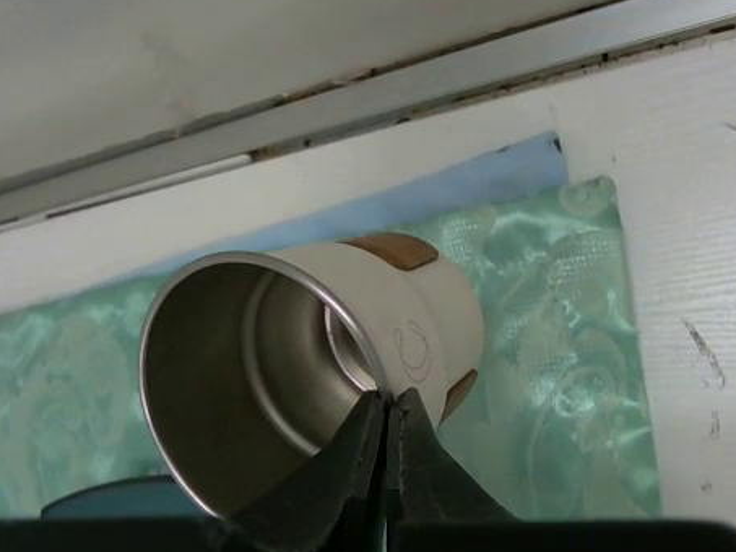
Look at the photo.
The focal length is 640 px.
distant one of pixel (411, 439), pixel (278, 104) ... pixel (278, 104)
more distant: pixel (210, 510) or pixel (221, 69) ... pixel (221, 69)
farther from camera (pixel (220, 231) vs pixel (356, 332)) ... pixel (220, 231)
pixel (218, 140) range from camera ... 0.39 m
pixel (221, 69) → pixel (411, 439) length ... 0.29 m
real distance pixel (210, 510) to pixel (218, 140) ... 0.27 m
